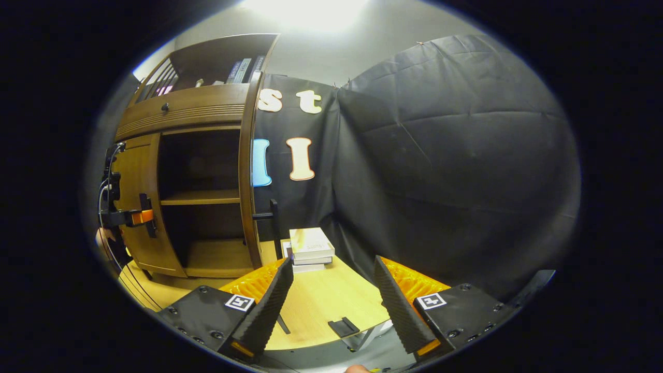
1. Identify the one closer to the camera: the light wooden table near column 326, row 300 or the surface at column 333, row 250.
The light wooden table near column 326, row 300
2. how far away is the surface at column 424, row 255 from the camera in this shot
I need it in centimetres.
About 56.9 cm
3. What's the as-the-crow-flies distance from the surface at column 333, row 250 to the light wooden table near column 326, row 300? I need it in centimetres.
About 23.9 cm
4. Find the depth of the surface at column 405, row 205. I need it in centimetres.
About 66.9 cm
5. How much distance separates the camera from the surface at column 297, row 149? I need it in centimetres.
About 108.6 cm
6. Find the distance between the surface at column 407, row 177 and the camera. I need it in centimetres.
About 65.5 cm
